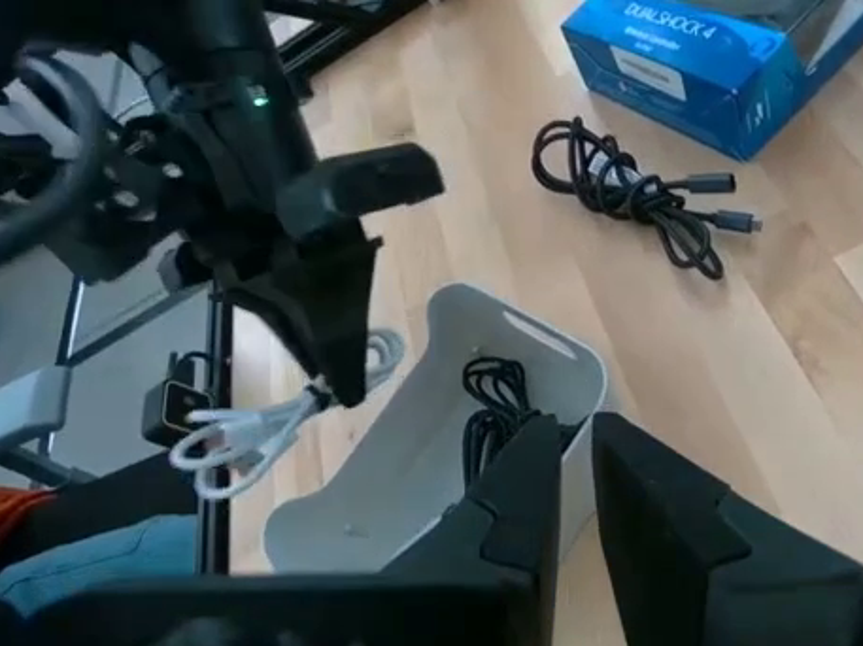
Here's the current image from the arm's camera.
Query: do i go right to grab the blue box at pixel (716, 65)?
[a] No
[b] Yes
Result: [b]
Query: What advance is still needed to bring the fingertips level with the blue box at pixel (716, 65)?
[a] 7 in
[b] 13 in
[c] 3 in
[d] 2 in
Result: [b]
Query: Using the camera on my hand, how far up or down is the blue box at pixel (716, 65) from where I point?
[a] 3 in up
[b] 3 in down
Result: [a]
